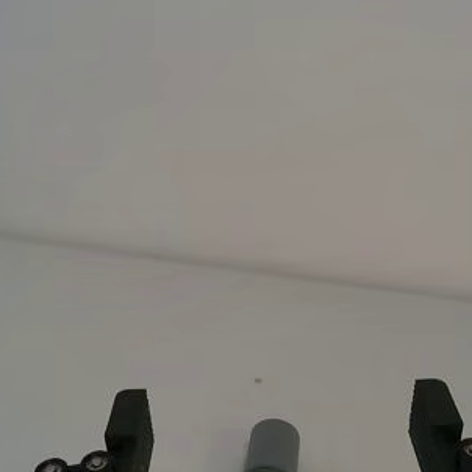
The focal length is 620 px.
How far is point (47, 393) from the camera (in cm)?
40.5
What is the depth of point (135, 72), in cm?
50.0
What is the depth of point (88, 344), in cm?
45.2
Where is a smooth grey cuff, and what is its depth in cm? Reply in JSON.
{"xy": [271, 443], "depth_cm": 32.5}
